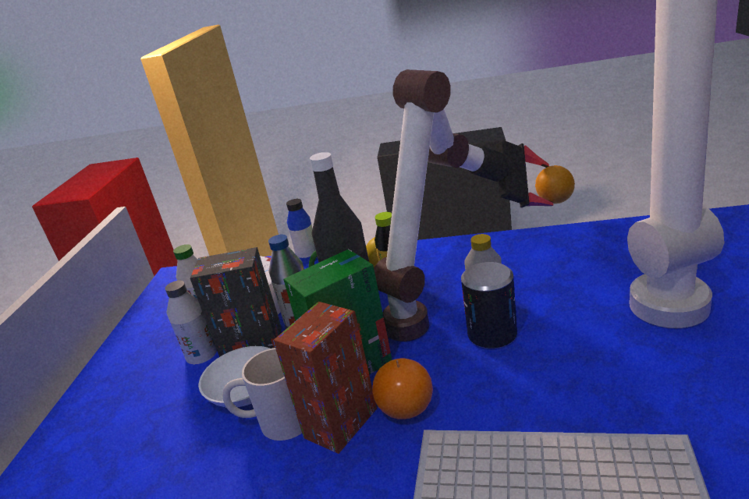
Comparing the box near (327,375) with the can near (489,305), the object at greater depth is the can.
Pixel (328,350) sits 27.3 in from the camera.
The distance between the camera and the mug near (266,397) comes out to 29.3 in.
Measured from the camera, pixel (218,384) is 35.0 in away.
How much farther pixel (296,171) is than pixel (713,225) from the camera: 122.7 in.
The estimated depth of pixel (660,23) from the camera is 27.4 in.
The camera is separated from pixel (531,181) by 123.9 in.
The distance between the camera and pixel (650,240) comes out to 31.8 in.
